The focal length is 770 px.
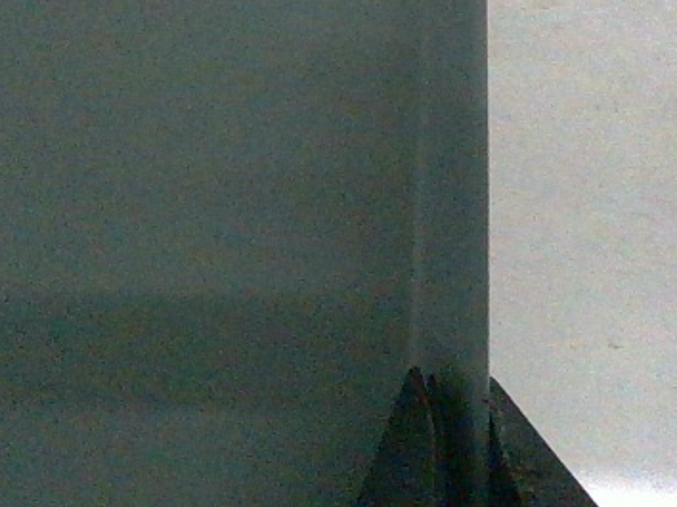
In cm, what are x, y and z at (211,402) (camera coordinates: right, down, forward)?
(-1.7, 2.0, 10.7)

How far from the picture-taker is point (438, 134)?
0.120 m

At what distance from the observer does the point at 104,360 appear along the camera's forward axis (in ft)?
0.365

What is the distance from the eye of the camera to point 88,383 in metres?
0.110

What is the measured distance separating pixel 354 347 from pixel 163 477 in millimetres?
31

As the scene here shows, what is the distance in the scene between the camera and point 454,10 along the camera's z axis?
0.128 meters

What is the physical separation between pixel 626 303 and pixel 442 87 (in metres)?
0.092

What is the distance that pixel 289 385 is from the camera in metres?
0.107

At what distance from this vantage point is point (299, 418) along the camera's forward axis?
105 millimetres

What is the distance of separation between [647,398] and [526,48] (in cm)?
11.3

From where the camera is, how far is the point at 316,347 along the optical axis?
109 millimetres

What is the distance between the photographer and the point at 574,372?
0.178 meters

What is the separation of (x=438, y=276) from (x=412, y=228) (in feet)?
0.038

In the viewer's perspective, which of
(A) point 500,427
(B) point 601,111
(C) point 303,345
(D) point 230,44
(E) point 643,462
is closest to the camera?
(A) point 500,427

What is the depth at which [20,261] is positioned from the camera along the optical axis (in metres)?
0.120

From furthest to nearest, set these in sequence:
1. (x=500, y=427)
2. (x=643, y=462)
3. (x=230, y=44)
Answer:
(x=643, y=462), (x=230, y=44), (x=500, y=427)

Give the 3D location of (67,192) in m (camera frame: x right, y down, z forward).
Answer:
(-0.043, -0.010, 0.125)

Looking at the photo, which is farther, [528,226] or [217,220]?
[528,226]

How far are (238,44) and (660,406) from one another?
0.123m

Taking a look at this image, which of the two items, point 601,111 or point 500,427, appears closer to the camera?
point 500,427

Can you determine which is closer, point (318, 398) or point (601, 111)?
point (318, 398)

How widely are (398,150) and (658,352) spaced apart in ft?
0.315

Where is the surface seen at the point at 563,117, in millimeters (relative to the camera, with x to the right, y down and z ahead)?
(65, -39, 218)
